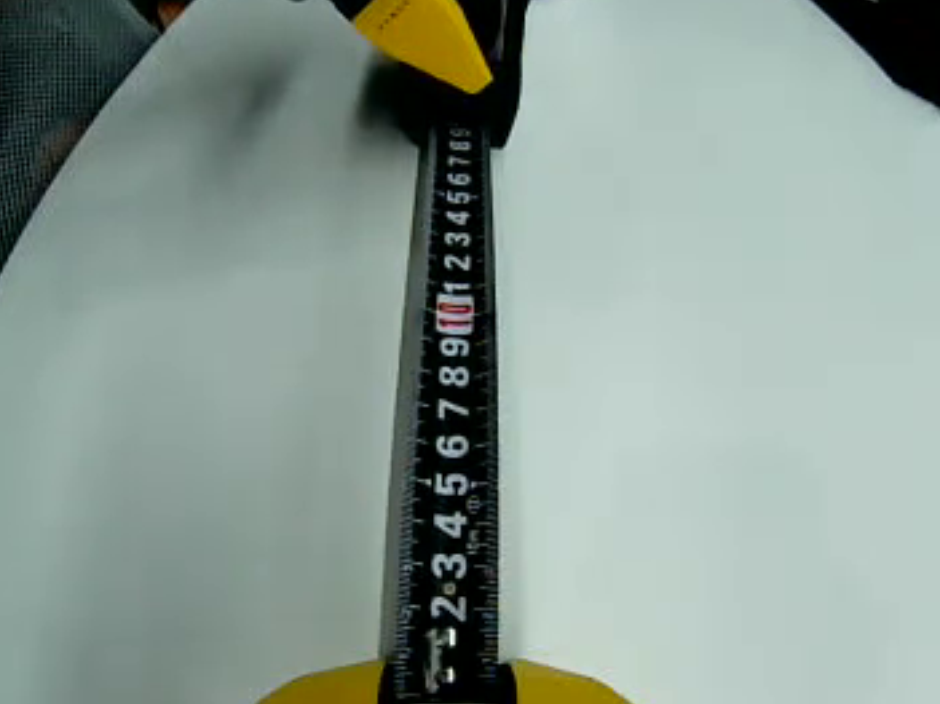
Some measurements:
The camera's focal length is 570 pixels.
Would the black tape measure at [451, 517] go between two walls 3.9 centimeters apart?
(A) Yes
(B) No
A
